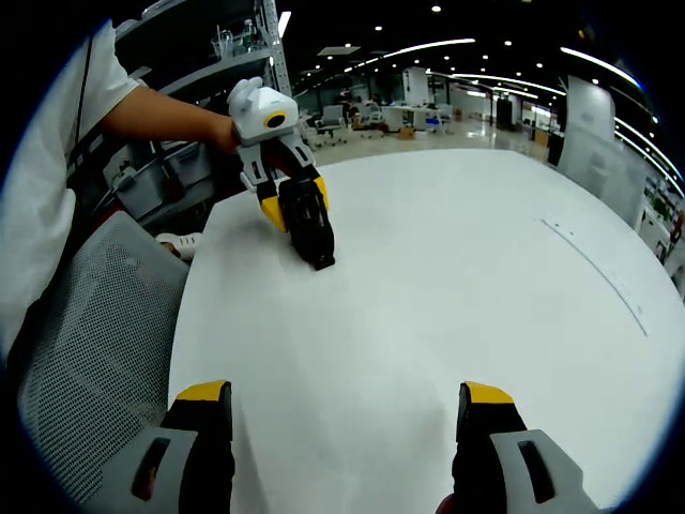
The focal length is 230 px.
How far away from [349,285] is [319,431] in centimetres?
14.7

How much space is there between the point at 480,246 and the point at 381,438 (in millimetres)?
241

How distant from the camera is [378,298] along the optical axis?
21.8 centimetres

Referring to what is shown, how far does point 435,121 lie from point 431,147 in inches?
50.93

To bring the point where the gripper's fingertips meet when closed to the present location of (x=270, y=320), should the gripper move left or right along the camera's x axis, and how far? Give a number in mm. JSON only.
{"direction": "left", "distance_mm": 80}

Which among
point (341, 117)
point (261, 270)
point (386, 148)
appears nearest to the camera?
point (261, 270)

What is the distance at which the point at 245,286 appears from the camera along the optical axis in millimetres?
257

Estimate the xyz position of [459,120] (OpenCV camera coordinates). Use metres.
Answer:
(2.823, -3.743, 4.202)

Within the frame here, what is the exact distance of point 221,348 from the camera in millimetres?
192

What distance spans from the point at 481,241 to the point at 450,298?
0.115 metres

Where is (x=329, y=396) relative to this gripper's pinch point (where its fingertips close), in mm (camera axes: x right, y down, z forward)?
(-17, 32, 25)

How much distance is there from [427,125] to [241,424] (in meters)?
5.160

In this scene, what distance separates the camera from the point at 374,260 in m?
0.259

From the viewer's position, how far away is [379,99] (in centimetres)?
454.1

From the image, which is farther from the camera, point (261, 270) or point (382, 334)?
point (261, 270)

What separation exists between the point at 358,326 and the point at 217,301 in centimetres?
17.4

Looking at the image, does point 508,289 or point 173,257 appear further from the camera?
point 173,257

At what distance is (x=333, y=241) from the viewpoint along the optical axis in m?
0.262

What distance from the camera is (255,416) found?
0.139m

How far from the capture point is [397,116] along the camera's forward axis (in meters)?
3.819

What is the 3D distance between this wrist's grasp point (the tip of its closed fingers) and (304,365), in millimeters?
62

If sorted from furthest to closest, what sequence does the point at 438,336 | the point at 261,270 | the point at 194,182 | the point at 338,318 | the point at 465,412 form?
1. the point at 194,182
2. the point at 261,270
3. the point at 338,318
4. the point at 438,336
5. the point at 465,412

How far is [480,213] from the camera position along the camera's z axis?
305 mm

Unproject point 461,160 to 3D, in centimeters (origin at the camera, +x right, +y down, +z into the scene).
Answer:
(31.9, -30.6, 51.3)

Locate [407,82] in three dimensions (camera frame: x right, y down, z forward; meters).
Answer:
(1.462, -4.501, 3.894)

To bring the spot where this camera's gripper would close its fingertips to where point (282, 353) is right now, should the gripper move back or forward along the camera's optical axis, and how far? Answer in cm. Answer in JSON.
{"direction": "forward", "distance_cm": 5.7}

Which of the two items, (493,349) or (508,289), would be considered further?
(508,289)
